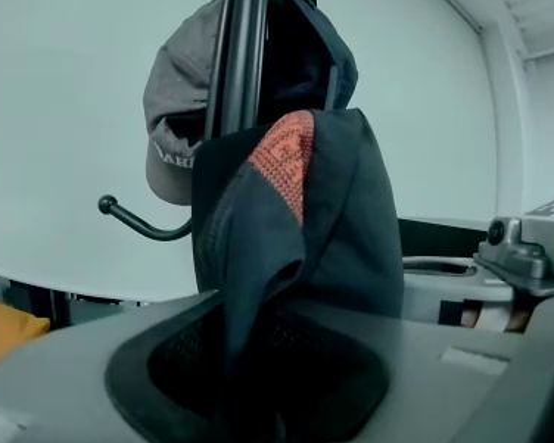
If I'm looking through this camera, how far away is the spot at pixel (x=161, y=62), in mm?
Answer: about 188 millimeters
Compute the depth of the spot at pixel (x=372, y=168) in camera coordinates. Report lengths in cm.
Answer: about 10.8 centimeters
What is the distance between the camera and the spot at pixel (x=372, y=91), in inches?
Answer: about 27.6 inches
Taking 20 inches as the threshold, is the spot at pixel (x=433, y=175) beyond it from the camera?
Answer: yep
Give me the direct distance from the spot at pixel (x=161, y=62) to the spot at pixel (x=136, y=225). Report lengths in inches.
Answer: about 7.4 inches
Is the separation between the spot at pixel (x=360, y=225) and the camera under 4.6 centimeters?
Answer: nope
